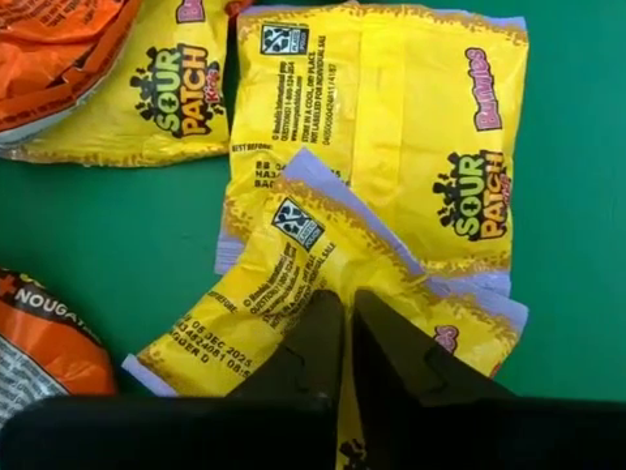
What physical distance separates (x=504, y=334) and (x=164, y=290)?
0.285 ft

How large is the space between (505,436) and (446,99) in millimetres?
92

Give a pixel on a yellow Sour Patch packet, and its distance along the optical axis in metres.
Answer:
[317, 266], 0.104 metres

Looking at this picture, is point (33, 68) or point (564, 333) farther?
point (564, 333)

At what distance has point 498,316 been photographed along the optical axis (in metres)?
0.109

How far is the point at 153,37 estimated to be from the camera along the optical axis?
3.99 inches

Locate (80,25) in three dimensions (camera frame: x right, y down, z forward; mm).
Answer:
(-52, -47, 91)

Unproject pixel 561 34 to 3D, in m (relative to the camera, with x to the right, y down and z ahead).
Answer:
(0.070, -0.057, 0.123)

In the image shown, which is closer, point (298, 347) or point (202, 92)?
point (298, 347)

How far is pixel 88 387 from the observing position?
3.62 inches

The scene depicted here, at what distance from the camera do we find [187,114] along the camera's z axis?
0.349ft

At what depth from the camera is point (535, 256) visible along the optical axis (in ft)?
0.379

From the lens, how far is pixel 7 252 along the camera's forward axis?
0.107 metres

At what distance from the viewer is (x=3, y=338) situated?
0.089m

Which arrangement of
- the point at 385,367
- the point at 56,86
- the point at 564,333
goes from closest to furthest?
the point at 385,367
the point at 56,86
the point at 564,333

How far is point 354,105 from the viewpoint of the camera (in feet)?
0.355

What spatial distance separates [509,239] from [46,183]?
12.3 cm

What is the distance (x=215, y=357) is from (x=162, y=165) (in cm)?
5.3
